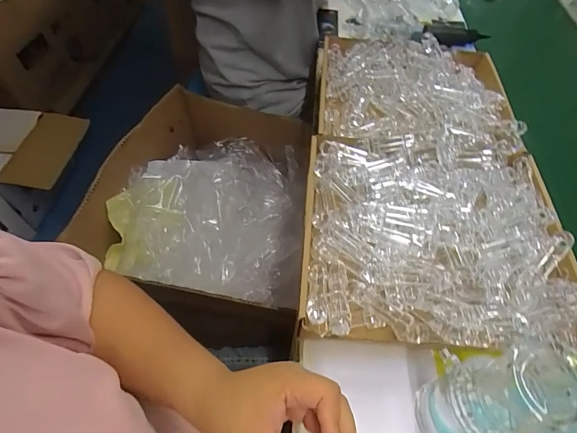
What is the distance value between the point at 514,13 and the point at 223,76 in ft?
2.734

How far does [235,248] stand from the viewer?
2.396ft

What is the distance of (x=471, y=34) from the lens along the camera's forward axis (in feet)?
2.584

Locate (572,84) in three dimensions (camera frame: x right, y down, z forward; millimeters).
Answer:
(827, -384, 1029)

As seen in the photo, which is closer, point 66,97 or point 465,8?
point 465,8

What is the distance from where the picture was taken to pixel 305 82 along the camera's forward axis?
84.5 cm

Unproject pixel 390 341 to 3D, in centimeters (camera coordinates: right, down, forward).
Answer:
(11.5, 14.0, 41.8)

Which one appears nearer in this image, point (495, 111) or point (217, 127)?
point (495, 111)

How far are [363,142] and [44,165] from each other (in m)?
1.263

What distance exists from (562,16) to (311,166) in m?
0.962

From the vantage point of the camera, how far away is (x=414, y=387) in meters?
0.393

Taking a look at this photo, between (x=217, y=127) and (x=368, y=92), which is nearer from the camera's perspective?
(x=368, y=92)

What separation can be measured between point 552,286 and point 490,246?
0.238 ft

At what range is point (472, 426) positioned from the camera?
28.5 cm

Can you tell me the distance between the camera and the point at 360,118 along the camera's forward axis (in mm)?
583

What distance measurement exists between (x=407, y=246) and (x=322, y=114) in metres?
0.295

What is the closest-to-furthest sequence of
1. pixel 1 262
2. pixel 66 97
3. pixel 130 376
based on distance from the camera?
1. pixel 1 262
2. pixel 130 376
3. pixel 66 97

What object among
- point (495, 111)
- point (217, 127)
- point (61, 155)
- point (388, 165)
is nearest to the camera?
point (388, 165)

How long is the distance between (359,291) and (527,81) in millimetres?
1071

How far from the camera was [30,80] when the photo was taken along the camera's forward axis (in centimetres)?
157.1

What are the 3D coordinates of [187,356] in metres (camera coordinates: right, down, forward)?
(-0.086, 0.120, 0.333)

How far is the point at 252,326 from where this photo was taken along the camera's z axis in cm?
57.2

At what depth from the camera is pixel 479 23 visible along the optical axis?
41.23 inches
